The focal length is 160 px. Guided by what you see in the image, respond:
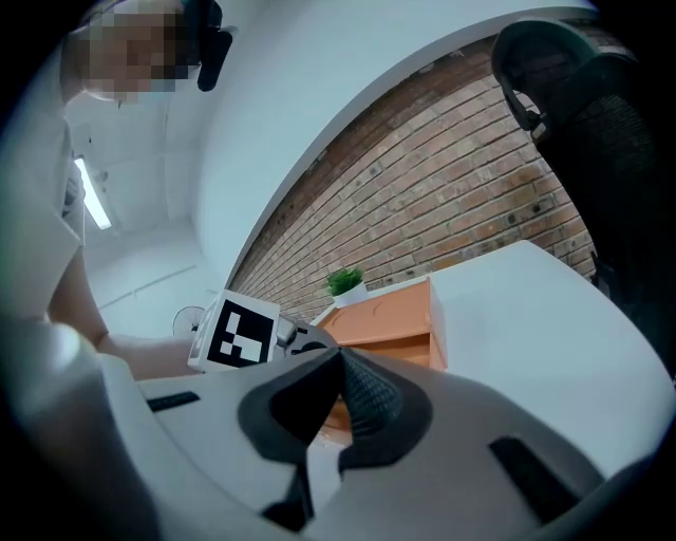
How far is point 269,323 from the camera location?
14.4 centimetres

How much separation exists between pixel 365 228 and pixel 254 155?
85.7 cm

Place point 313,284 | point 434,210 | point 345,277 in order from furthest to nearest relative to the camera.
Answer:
1. point 313,284
2. point 434,210
3. point 345,277

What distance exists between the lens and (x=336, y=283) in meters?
0.46

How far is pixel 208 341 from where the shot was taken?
0.305ft

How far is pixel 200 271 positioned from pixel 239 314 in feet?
11.33

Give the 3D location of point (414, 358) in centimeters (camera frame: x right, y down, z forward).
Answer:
(11.1, 13.3, 20.5)

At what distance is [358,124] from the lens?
0.57m

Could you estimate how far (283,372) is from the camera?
6.5 centimetres

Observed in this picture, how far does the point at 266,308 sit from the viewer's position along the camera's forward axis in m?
0.15

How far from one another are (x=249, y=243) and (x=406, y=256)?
127.5 cm

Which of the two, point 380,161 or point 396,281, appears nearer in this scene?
point 380,161

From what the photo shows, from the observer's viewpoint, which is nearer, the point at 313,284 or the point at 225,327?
the point at 225,327

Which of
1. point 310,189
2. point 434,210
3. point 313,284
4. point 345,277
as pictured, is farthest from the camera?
point 313,284

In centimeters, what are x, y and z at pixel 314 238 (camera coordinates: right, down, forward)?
(-15.5, -19.0, 96.1)

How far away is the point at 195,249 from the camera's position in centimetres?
248.1

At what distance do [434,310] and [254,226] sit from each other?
3.967ft

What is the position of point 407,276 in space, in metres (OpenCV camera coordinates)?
(0.315, 0.034, 0.708)

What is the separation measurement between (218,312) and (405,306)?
0.25 meters

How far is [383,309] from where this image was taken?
0.919 ft

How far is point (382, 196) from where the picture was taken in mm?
646

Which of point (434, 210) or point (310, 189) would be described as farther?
point (310, 189)

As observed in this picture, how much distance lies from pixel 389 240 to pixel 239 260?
155.6cm
